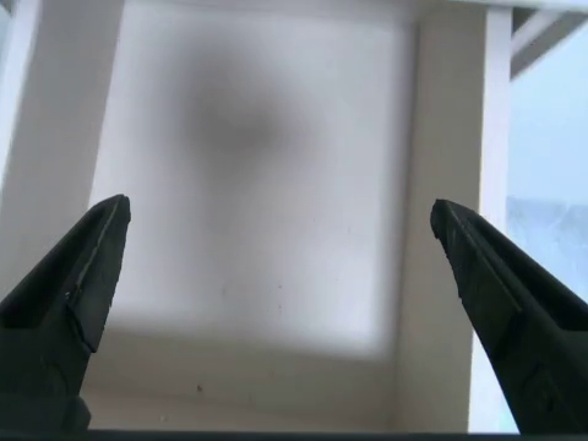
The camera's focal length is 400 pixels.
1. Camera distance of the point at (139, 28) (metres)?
0.423 m.
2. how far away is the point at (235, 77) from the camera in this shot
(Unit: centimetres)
43.4 cm.
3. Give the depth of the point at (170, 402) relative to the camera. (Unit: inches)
14.2 in.
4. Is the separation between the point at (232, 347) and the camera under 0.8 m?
Yep.
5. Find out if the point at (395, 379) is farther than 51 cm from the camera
Nope.
